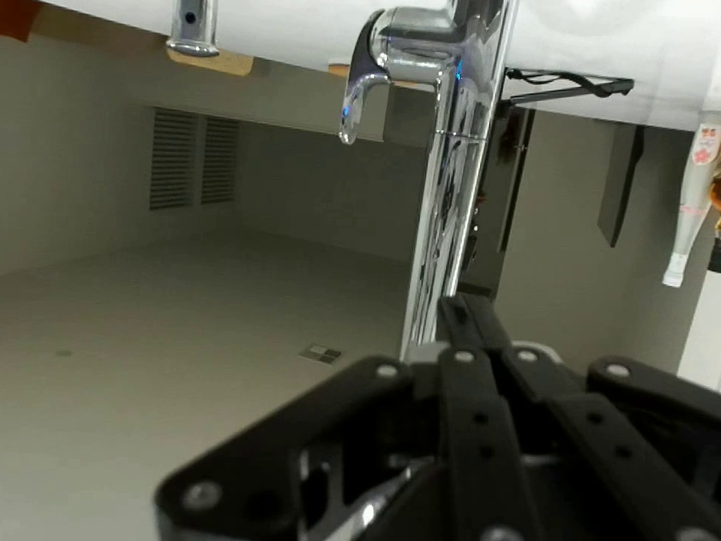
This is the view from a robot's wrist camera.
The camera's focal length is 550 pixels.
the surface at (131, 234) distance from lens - 252.4 inches
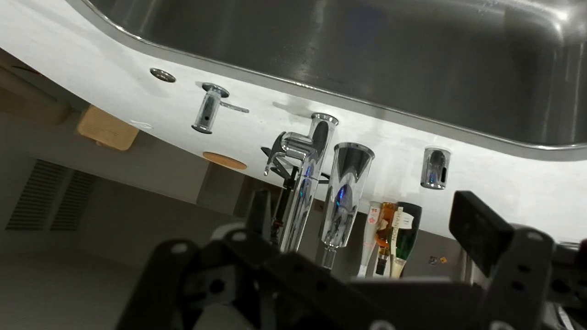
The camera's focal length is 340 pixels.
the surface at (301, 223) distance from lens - 21.6 inches
